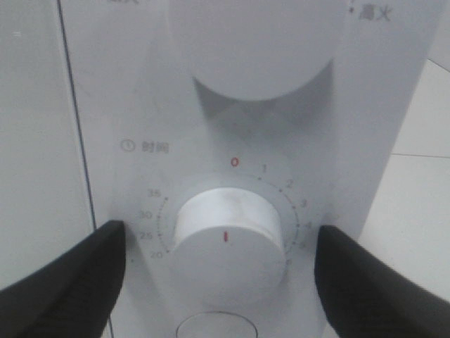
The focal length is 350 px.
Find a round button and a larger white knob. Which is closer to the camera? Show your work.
Round button: pixel (214, 328), depth ≈ 15.2 cm
Larger white knob: pixel (252, 49), depth ≈ 7.6 cm
Depths: 7.6 < 15.2
Closer to the camera: larger white knob
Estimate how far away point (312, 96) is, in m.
0.097
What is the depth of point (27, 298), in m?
0.075
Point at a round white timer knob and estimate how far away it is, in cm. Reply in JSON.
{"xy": [229, 242], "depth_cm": 10.5}
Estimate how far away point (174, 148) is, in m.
0.106
